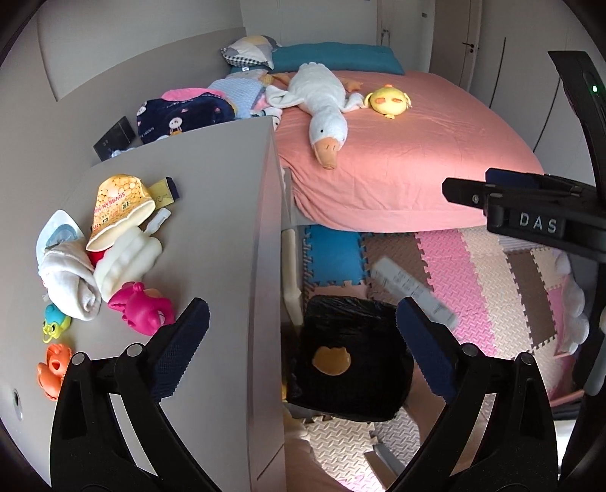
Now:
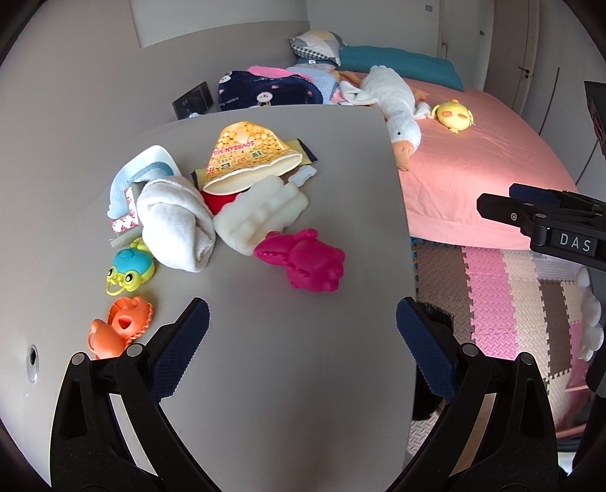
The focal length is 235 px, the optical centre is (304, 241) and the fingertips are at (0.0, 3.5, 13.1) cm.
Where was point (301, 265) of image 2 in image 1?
[129, 316]
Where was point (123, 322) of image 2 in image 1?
[55, 364]
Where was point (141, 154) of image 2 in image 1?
[51, 219]
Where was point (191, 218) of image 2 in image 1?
[75, 279]
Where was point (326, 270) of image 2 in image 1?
[146, 319]
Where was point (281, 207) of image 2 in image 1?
[132, 260]
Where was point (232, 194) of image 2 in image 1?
[104, 250]
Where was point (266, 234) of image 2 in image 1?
[120, 286]
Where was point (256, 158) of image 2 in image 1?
[124, 209]
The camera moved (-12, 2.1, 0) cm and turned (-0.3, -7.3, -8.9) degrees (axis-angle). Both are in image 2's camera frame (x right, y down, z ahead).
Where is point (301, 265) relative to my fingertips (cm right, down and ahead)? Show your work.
In image 1: (129, 316)
Lens distortion: too large to triangulate
Depth ~ 15.1 cm
Right of the camera = (x - centre x) * depth / focal length = (301 - 304) * 15.1 / 235 = -0.2 cm
Down from the camera = (y - centre y) * depth / focal length = (265 - 241) * 15.1 / 235 = 1.5 cm
From the fingertips = (right, down, depth) - fingertips = (-0.2, 1.5, 15.1) - (0.0, 3.5, 13.1) = (-0.2, -2.0, 2.0) cm
If I closed now, would that point be between the fingertips? no
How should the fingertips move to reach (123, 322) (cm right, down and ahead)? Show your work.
In image 1: (55, 364)
Lens distortion: too large to triangulate
Depth ~ 14.4 cm
Right of the camera ~ -15.2 cm
Down from the camera ~ 6.9 cm
From the fingertips = (right, down, depth) - fingertips = (-15.2, 6.9, 14.4) - (0.0, 3.5, 13.1) = (-15.2, 3.4, 1.3) cm
If I closed now, would that point be between the fingertips? no
